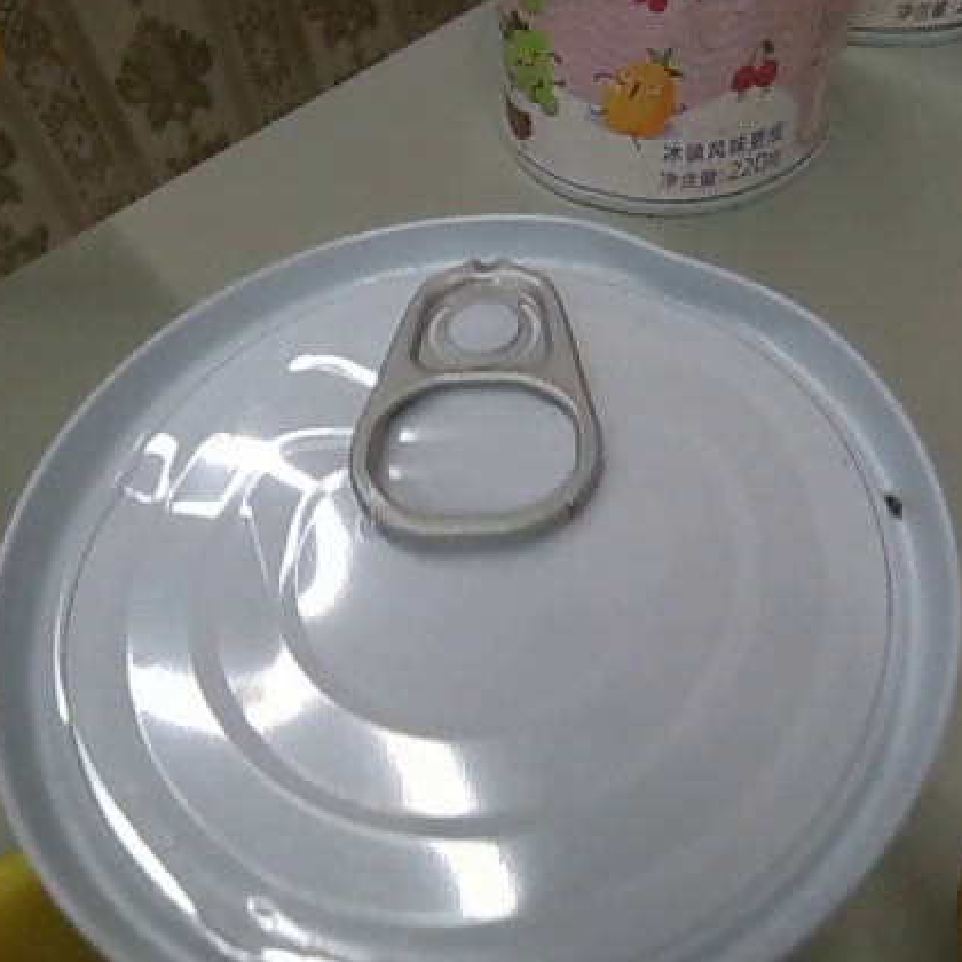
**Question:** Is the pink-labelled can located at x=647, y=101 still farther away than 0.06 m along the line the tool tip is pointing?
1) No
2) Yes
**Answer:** 2

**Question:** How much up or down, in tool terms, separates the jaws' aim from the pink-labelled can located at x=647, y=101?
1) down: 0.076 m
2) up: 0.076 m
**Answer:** 2

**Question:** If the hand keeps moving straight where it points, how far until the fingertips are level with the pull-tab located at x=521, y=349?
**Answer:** 0.014 m.

